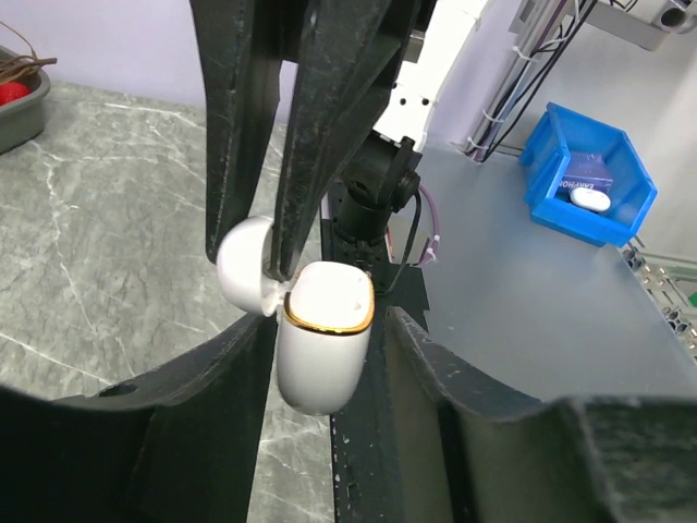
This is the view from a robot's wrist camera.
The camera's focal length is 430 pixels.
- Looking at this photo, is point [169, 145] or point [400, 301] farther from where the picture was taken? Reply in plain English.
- My answer is point [169, 145].
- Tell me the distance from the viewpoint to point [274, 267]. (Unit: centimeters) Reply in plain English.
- 11.1 centimetres, roughly.
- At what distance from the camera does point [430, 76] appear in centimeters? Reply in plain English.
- The depth is 40.3 centimetres.
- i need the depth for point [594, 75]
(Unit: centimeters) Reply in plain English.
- About 71.7 centimetres.
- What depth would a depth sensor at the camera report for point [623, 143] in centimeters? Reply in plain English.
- Looks like 72.9 centimetres.
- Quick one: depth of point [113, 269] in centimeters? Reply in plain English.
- Looks like 42.6 centimetres.
